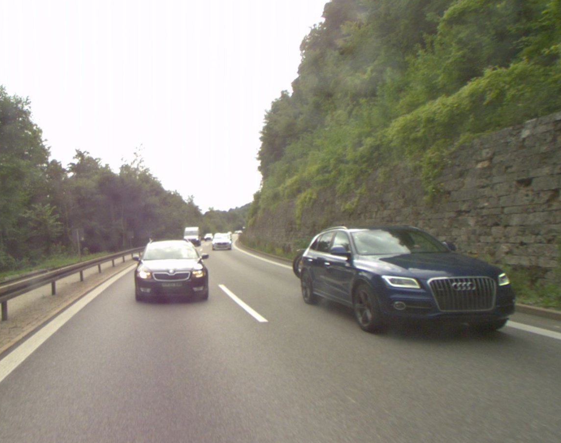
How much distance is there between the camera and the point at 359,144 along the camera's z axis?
70.6 ft

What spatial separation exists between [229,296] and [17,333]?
5.97 metres

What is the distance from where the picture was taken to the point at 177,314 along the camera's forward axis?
9.10 metres

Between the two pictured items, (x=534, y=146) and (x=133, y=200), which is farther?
(x=133, y=200)

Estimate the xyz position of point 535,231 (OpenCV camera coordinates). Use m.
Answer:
(4.81, 0.23, 11.01)

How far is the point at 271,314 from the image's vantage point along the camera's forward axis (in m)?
9.39

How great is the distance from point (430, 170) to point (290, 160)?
99.3 feet

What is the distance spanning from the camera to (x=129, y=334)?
7.17 m

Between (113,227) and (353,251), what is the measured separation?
47.8 m

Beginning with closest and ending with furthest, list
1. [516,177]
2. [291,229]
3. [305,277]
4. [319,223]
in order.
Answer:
[305,277], [516,177], [319,223], [291,229]

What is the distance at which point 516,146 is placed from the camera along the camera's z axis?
40.0ft

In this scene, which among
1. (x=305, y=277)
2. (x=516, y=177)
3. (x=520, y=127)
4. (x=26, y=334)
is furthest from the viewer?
(x=520, y=127)

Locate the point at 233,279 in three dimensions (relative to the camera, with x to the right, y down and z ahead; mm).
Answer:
(-1844, 2126, 16469)

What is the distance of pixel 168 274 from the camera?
11.2m

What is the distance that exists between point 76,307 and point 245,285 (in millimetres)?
5927

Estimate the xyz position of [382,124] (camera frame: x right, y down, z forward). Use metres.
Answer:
(3.72, -3.92, 20.44)

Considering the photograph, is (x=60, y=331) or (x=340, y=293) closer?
(x=60, y=331)

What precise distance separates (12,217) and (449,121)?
99.1ft

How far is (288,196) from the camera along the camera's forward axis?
36.9 m

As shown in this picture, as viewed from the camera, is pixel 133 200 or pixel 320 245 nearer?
pixel 320 245

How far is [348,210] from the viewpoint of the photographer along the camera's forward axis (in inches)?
812

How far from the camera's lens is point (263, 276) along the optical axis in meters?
17.4

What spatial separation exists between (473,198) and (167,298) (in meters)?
8.08
